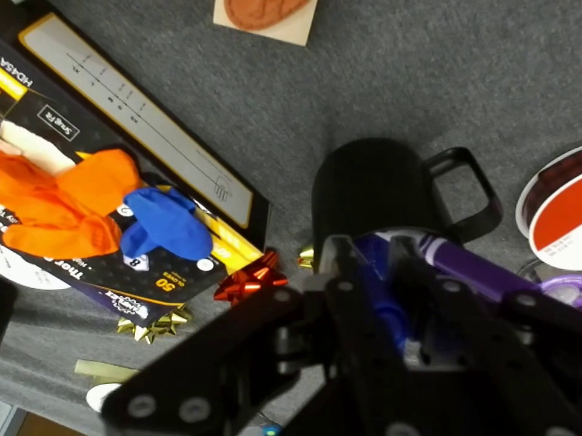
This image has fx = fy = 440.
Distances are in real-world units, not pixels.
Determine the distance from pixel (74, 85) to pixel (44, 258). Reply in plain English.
The Euclidean distance from pixel (74, 85) to pixel (44, 258) measures 0.131 metres.
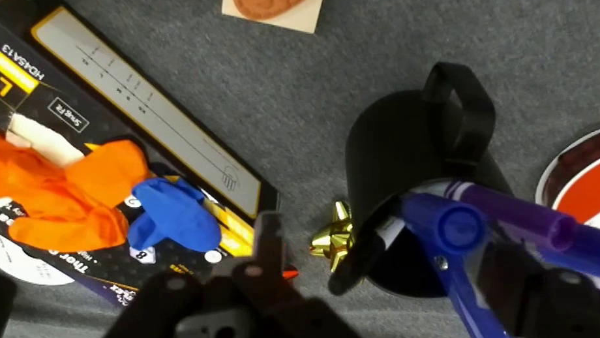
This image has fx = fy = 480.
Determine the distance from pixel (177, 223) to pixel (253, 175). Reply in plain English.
The Euclidean distance from pixel (177, 223) to pixel (253, 175) measures 0.081 metres.
